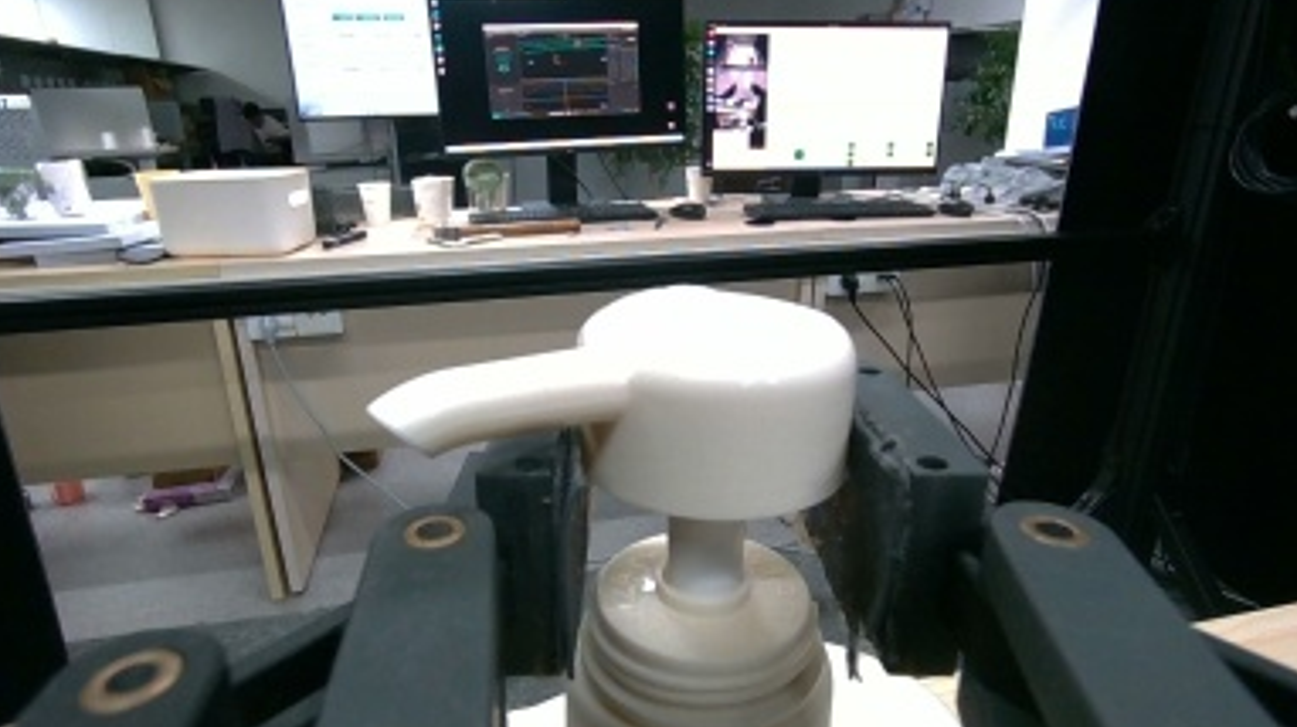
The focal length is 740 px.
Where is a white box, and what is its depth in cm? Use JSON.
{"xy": [232, 212], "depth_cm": 136.2}
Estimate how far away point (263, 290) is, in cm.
92.0
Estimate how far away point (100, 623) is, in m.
1.555
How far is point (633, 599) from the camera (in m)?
0.091
